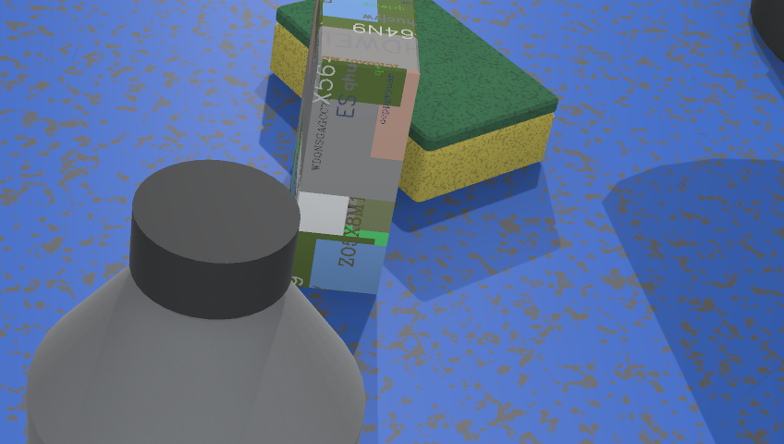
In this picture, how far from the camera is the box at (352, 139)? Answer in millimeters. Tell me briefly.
The box at (352, 139) has a depth from the camera of 432 mm.
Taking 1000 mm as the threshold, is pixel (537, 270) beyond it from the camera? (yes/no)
no
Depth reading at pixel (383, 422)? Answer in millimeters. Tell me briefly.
Pixel (383, 422) lies at roughly 426 mm from the camera.
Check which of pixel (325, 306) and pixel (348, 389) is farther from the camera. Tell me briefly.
Looking at pixel (325, 306) and pixel (348, 389), the one further back is pixel (325, 306).
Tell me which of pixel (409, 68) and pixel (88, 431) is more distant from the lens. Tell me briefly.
Checking pixel (409, 68) against pixel (88, 431), the farther from the camera turns out to be pixel (409, 68).
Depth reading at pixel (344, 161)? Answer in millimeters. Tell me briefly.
The estimated depth of pixel (344, 161) from the camera is 437 mm.
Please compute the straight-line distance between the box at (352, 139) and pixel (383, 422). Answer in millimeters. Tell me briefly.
The segment joining the box at (352, 139) and pixel (383, 422) has a length of 84 mm.
